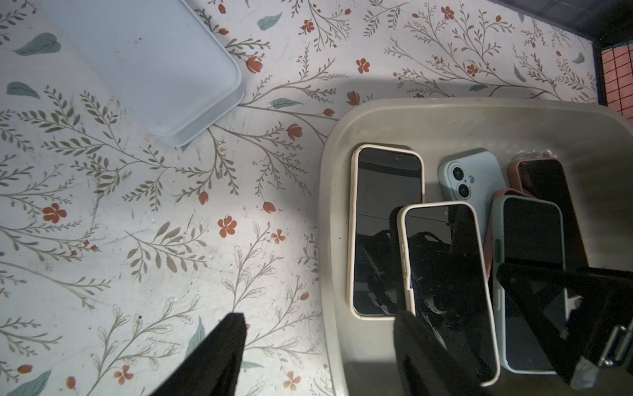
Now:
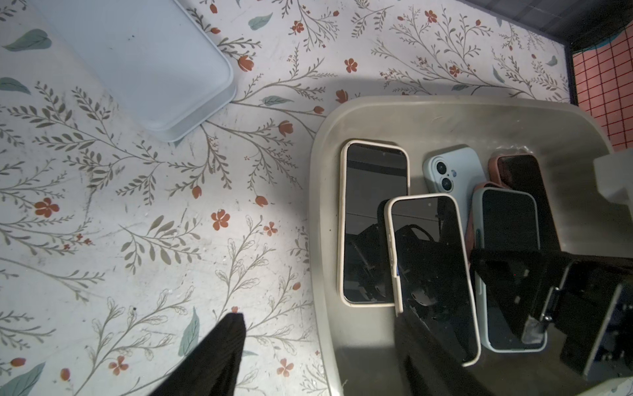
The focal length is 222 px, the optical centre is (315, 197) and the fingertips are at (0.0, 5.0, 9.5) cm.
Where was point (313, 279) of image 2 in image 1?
[322, 289]
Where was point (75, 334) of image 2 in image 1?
[80, 342]
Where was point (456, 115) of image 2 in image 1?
[474, 118]
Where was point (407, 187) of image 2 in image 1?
[422, 194]
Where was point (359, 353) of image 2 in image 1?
[369, 368]
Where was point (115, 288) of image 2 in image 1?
[121, 296]
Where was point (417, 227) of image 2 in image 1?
[430, 235]
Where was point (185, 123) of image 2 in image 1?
[192, 128]
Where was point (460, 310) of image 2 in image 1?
[476, 320]
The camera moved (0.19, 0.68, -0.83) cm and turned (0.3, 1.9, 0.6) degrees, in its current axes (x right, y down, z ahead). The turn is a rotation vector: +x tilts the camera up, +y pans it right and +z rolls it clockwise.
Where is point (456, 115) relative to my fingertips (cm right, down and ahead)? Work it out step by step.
Same point in image 1: (474, 118)
Lens distortion: small
Without the rotation = (474, 118) rotated by (-0.3, -1.9, -0.6) degrees = (462, 119)
Disparity in x = 462 − 456 = 6 px, too small to triangulate
Depth by eye ≈ 22.6 cm
Right of the camera ≈ 14.3 cm
Down from the camera ≈ -7.8 cm
Offset = (right, down, depth) − fingertips = (14.3, -7.8, 22.6) − (0.0, 5.0, 9.5) = (14.3, -12.8, 13.1) cm
Between the fingers? no
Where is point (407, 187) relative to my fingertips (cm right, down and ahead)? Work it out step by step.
Same point in image 1: (422, 194)
Lens distortion: small
Without the rotation = (422, 194) rotated by (-0.3, -1.9, -0.6) degrees = (413, 194)
Disparity in y = 194 − 187 = 7 px, too small to triangulate
Depth by eye ≈ 23.1 cm
Right of the camera = (x − centre x) × depth / focal length = (407 − 315) × 23.1 / 222 = 9.6 cm
Down from the camera = (y − centre y) × depth / focal length = (187 − 197) × 23.1 / 222 = -1.0 cm
Offset = (right, down, depth) − fingertips = (9.6, -1.0, 23.1) − (0.0, 5.0, 9.5) = (9.6, -6.0, 13.6) cm
Between the fingers? no
